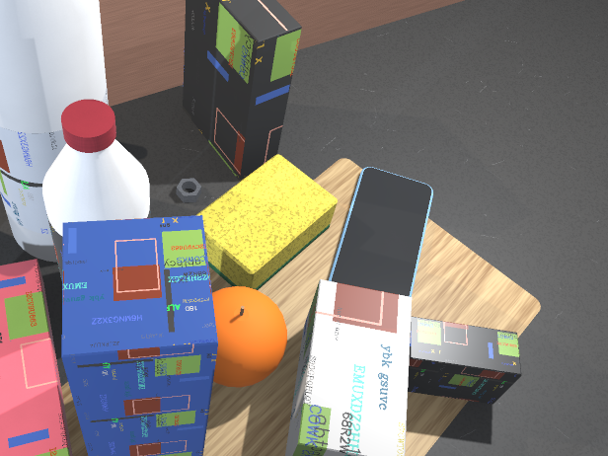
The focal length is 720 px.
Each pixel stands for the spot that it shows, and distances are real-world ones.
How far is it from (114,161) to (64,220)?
1.97 inches

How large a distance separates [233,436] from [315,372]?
0.09m

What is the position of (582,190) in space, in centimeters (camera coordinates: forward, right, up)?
(72.2, 27.4, 3.6)

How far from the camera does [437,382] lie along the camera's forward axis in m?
0.55

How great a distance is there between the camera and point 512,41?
842mm

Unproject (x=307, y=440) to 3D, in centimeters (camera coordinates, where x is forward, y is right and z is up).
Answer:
(45.3, 0.2, -13.3)

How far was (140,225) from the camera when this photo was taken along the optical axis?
36.5cm

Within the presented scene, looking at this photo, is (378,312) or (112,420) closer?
(112,420)

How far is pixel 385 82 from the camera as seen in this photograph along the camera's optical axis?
2.525 feet

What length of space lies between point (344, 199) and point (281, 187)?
0.261 feet

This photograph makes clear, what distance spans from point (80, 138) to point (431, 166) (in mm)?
397

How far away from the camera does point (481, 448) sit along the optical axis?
55.1 cm

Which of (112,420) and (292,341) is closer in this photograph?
(112,420)

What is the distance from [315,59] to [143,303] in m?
0.49

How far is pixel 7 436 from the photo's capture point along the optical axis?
18.22 inches

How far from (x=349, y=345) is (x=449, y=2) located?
985mm

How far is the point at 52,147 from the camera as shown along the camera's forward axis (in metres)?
0.47

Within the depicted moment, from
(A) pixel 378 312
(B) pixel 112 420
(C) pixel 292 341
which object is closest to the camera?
(B) pixel 112 420

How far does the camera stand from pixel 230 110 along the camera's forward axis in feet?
2.02

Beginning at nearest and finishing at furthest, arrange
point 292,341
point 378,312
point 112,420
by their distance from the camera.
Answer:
point 112,420 → point 378,312 → point 292,341

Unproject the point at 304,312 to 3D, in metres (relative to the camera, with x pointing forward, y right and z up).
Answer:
(0.594, 0.000, -0.069)

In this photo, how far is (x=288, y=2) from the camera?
3.592 ft
